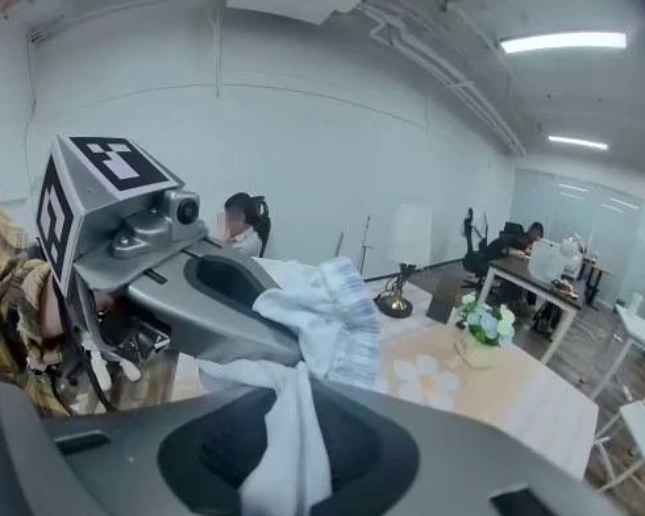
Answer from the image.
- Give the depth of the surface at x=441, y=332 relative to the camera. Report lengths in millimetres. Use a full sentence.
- From the lens, the surface at x=441, y=332 is about 593 mm away.
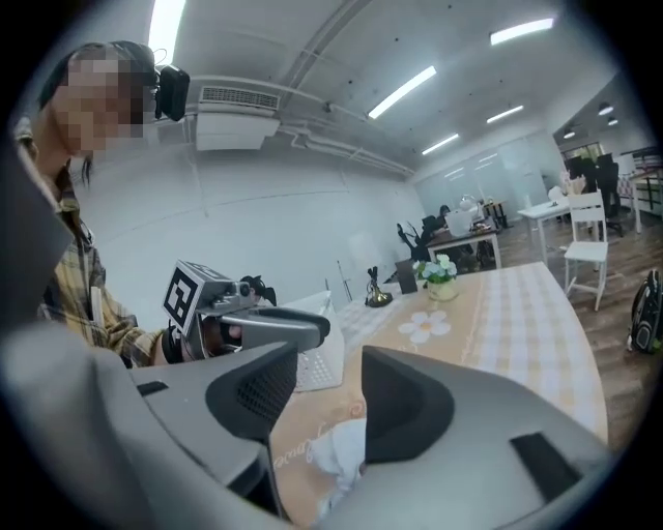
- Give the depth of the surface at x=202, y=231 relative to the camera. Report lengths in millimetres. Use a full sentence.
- From the lens, the surface at x=202, y=231 is about 1400 mm away.
